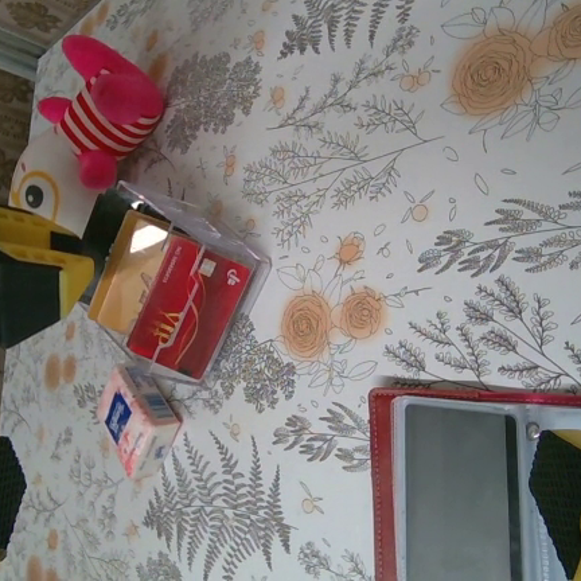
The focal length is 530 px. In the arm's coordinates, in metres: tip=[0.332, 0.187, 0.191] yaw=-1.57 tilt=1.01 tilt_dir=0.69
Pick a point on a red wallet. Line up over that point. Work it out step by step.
Red wallet: pixel (456, 474)
Where the gripper would land: (575, 421)
Offset right in the picture: about -0.052 m
Offset up in the picture: about -0.023 m
Picture right, in the arm's axes = (cos(yaw), sin(yaw)) = (cos(-1.57), sin(-1.57)) = (0.001, -1.000)
Picture up, in the arm's axes = (-sin(yaw), cos(yaw)) = (1.000, 0.001)
Move = offset right * picture right + offset up * picture up = -0.052 * (0.001, -1.000) + (-0.023) * (1.000, 0.001) = (-0.023, 0.052) m
Goal = tip + move = (0.332, 0.187) + (-0.023, 0.052) = (0.309, 0.239) m
Distance to move = sqrt((-0.023)^2 + 0.052^2) = 0.057 m
Lined up before moving (within 0.02 m)? 0.057 >= 0.02, so no
